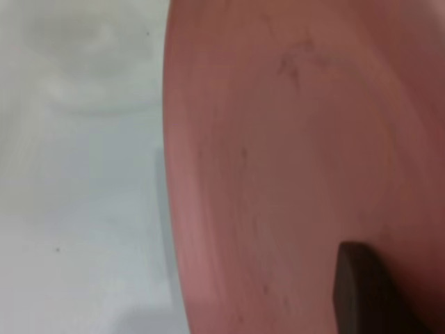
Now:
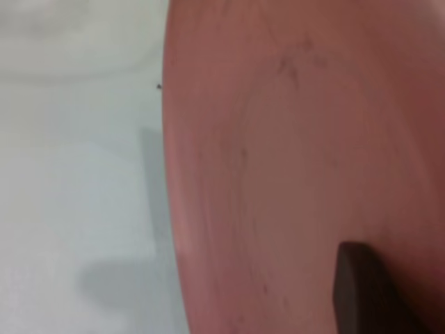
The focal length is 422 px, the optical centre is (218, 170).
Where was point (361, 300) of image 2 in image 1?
on the gripper
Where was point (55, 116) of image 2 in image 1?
[131, 149]
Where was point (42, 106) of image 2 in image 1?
[119, 140]
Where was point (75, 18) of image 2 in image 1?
[136, 55]
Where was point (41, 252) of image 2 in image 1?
[138, 282]
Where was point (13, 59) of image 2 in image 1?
[86, 101]
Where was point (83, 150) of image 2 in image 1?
[162, 178]
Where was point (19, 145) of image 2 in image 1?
[103, 181]
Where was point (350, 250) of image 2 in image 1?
on the gripper
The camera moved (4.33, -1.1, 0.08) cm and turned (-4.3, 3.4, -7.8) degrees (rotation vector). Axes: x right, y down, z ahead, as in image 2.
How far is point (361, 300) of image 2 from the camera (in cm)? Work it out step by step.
In image 1: it moves with the camera, so can't triangulate
Depth ~ 9.5 cm
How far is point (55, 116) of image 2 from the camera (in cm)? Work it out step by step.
In image 1: (131, 149)
Lens distortion: small
Without the rotation = (131, 149) rotated by (4.3, -3.4, 7.8) degrees = (110, 103)
Disparity in x = 110 - 55 = 55 px
Pixels from centre = 110 - 218 = -108 px
Depth = (focal length * move right - pixels from centre * move ahead) / disparity = (422 * 4.33 - (-108) * 0.08) / 55 = (1827.26 - (-8.64)) / 55 = 1835.9 / 55 = 33.4 cm
